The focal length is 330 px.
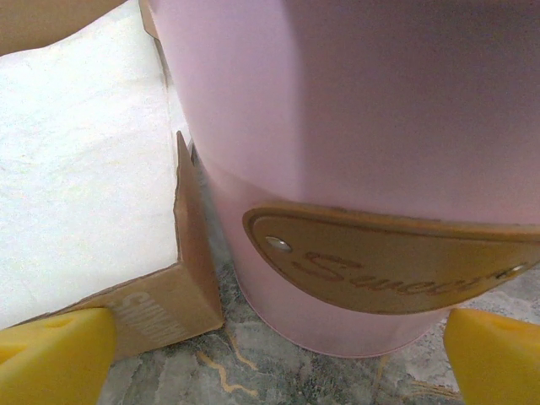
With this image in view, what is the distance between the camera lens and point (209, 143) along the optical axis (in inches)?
2.68

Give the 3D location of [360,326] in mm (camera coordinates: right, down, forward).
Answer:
(26, 38, 100)

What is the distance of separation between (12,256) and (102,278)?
4.5 centimetres

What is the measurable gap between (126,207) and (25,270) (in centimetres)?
4.2

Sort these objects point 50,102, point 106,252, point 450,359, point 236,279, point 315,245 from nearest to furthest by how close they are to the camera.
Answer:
1. point 315,245
2. point 450,359
3. point 106,252
4. point 236,279
5. point 50,102

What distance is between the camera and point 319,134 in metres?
0.05

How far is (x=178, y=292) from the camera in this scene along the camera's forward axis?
3.90 inches

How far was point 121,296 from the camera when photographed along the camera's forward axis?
91 mm

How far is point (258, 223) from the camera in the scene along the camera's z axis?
0.210 feet

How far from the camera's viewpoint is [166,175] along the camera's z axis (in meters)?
0.13

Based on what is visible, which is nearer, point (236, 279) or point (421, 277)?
point (421, 277)

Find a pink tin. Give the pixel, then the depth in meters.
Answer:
(363,169), 0.050 meters

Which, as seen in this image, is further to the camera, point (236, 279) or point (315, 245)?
point (236, 279)

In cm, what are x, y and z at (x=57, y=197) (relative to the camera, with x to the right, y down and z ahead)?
(-8.9, -0.2, 13.6)

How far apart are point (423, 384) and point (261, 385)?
0.06 m

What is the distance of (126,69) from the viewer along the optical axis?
185 mm

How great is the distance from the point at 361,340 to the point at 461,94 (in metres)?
0.09

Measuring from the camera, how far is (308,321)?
106 mm
